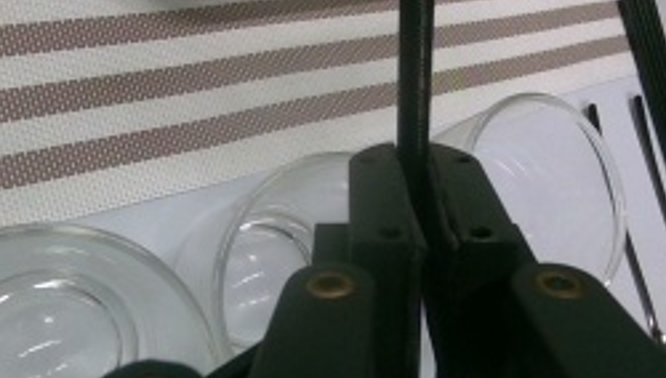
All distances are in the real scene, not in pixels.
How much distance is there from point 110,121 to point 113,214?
0.112 ft

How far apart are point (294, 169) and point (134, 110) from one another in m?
0.07

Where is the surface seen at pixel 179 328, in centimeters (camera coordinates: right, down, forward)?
(-3.8, 3.4, 14.5)

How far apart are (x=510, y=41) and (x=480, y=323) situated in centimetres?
25.8

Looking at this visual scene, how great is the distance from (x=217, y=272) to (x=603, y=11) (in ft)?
1.02

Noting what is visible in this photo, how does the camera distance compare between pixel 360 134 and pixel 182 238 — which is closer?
pixel 182 238

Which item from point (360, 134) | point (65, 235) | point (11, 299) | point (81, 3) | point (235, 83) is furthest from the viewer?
point (360, 134)

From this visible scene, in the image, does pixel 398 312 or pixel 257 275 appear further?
pixel 257 275

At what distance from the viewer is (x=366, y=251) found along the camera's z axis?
0.08 meters

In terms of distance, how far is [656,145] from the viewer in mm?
350

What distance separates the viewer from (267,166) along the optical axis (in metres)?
0.24

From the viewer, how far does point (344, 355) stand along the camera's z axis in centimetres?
6.1

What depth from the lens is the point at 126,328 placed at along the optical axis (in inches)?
8.02

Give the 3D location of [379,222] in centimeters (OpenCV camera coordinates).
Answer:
(0.7, 0.5, 8.4)

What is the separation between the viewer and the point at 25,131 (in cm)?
20.0

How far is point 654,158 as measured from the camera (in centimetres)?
34.7

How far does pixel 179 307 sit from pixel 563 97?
25.8cm

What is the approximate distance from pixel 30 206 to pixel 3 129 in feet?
0.09

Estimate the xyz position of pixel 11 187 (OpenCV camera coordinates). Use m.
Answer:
(-0.107, -0.001, 0.196)

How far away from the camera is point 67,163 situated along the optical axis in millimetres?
204

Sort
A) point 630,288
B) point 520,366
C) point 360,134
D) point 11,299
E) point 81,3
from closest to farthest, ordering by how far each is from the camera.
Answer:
point 520,366 → point 11,299 → point 81,3 → point 360,134 → point 630,288

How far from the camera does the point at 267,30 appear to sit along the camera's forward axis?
0.24 meters

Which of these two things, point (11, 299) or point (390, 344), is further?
point (11, 299)
